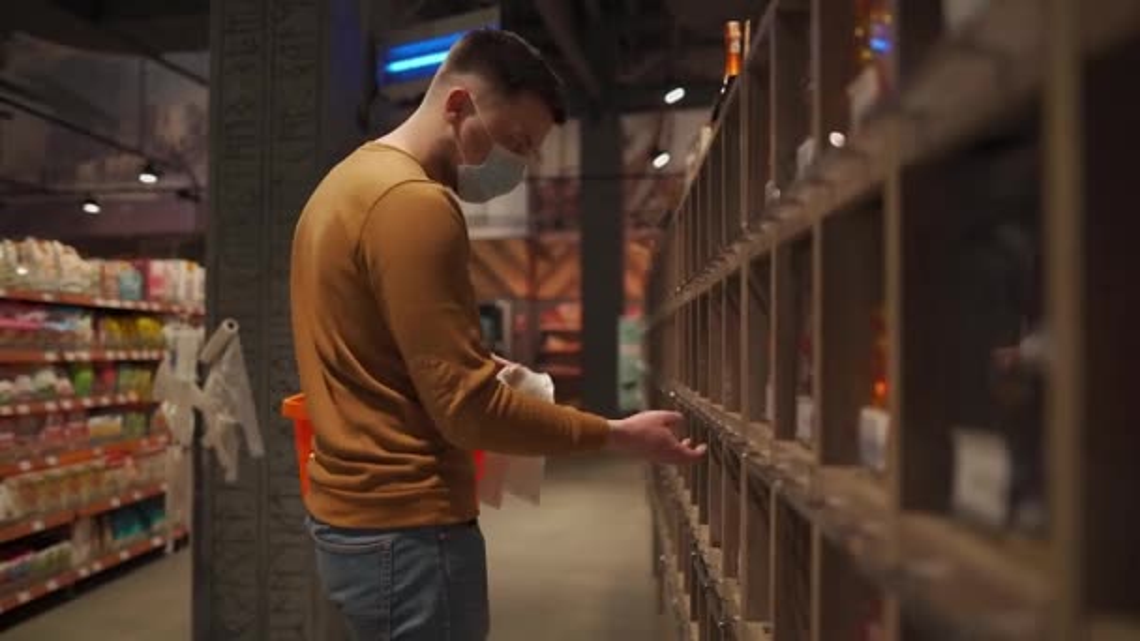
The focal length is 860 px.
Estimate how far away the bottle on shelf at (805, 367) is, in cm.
136.5
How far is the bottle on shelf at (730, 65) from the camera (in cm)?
245.1
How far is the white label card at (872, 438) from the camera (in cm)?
96.8
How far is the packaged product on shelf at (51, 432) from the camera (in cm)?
479.7
